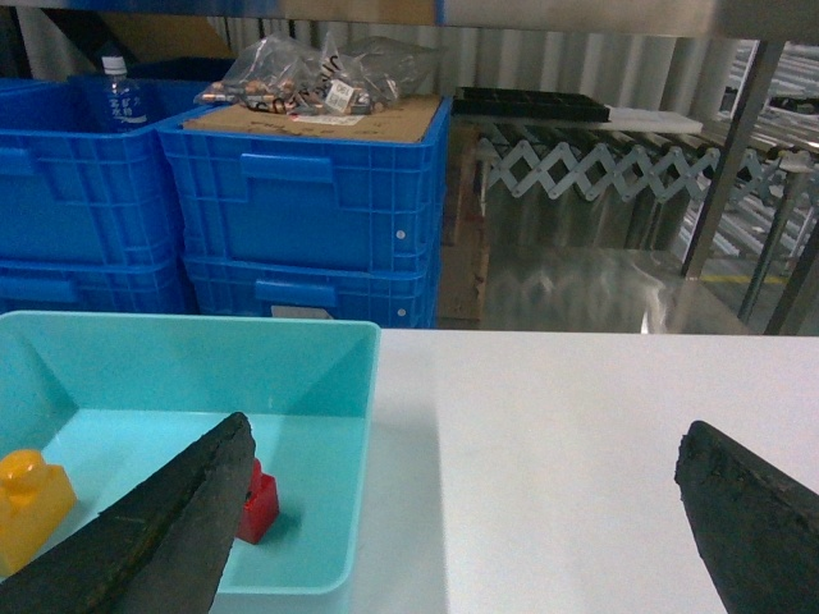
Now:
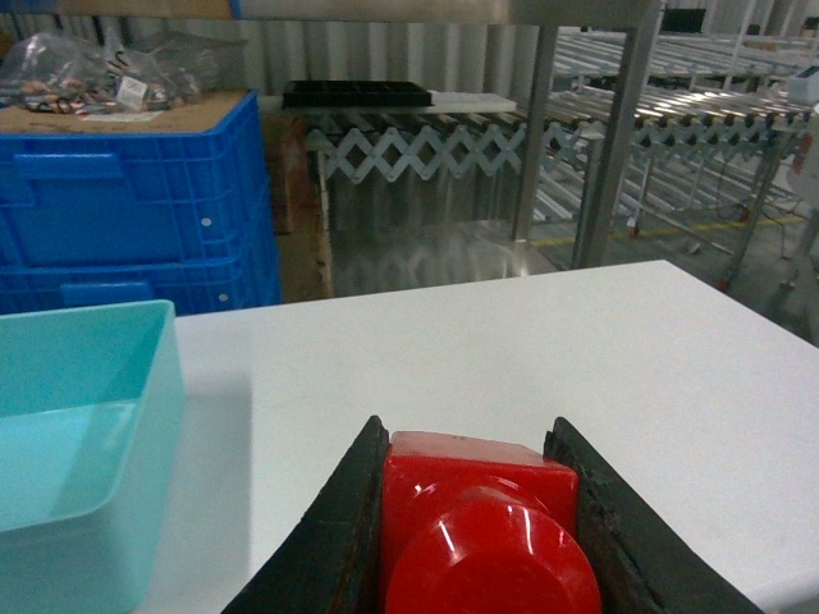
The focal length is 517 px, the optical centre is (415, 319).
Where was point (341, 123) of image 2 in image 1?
[507, 133]
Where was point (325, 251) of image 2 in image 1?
[485, 267]
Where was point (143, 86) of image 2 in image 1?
[351, 90]
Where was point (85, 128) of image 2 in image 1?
[299, 130]
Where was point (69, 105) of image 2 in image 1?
[283, 105]
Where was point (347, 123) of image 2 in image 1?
[516, 134]
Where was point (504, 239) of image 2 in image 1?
[668, 274]
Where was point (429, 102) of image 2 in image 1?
[605, 119]
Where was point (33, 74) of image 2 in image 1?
[258, 75]
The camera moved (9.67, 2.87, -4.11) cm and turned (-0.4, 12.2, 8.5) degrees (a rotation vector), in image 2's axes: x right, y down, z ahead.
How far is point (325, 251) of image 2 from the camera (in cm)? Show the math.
Match in image 1: (485, 267)
Lens distortion: small
Corrected for the turn = (485, 267) rotated by (0.4, -12.2, -8.5) degrees = (366, 262)
Parallax in x = 366 − 325 = 41 px
Pixels from centre = 366 − 415 = -49 px
Depth = (focal length × move right − pixels from centre × move ahead) ÷ parallax = (517 × 9.67 − (-49) × (-4.11)) ÷ 41 = (4999.39 − 201.39) ÷ 41 = 4798 ÷ 41 = 117.0 cm
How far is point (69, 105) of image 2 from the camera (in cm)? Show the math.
Match in image 1: (283, 105)
Lens distortion: small
Corrected for the turn = (283, 105) rotated by (0.4, -12.2, -8.5) degrees = (122, 114)
Parallax in x = 122 − 69 = 53 px
Pixels from centre = 122 − 415 = -293 px
Depth = (focal length × move right − pixels from centre × move ahead) ÷ parallax = (517 × 9.67 − (-293) × (-4.11)) ÷ 53 = (4999.39 − 1204.23) ÷ 53 = 3795.16 ÷ 53 = 71.6 cm
